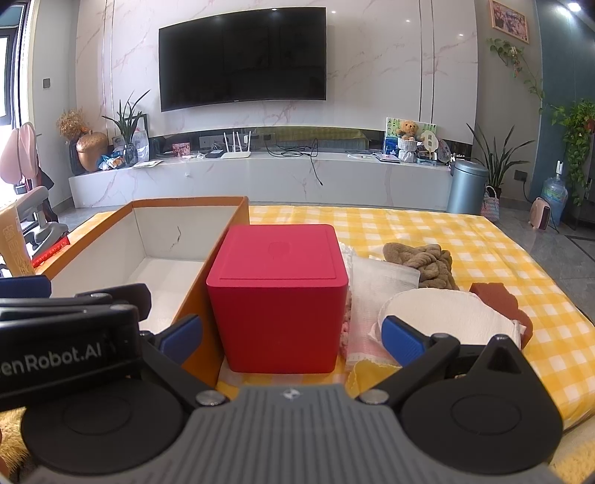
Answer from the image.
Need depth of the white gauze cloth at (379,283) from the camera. ~31.0 cm.
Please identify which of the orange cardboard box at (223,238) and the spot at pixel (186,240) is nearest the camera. The orange cardboard box at (223,238).
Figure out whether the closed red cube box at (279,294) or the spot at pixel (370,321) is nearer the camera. The closed red cube box at (279,294).
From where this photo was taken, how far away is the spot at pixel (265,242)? ~27.1 cm.
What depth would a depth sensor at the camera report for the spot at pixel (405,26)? ~131.0 cm.
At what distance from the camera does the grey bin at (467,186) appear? ~141.9 cm.
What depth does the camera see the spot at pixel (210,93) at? ~158.4 cm.
